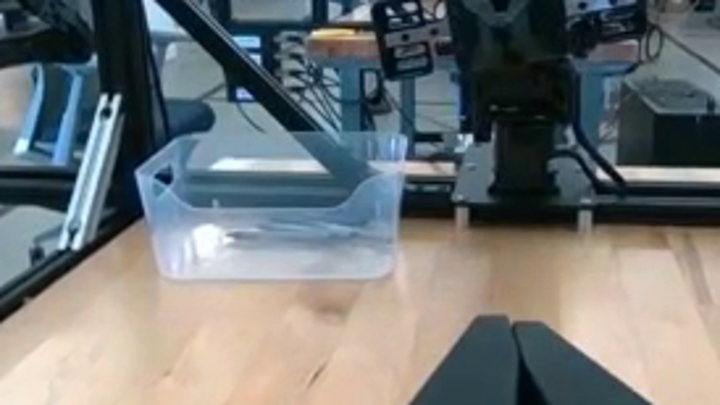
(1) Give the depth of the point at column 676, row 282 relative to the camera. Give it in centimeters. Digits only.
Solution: 60.8
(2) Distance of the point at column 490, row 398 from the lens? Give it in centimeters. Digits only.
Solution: 7.8
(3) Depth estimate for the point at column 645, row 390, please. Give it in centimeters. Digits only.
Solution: 46.5
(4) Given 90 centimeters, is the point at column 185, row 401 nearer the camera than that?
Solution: yep
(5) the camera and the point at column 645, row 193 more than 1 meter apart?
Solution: nope
